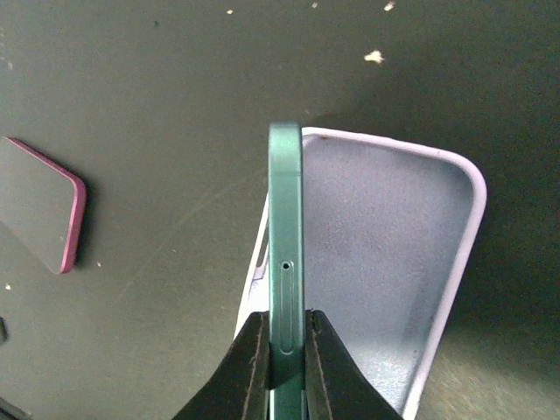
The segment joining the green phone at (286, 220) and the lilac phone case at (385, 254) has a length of 6.3 centimetres.
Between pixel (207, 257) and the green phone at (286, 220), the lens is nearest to the green phone at (286, 220).
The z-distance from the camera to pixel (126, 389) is 21.9 centimetres.
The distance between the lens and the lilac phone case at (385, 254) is 12.4 centimetres.
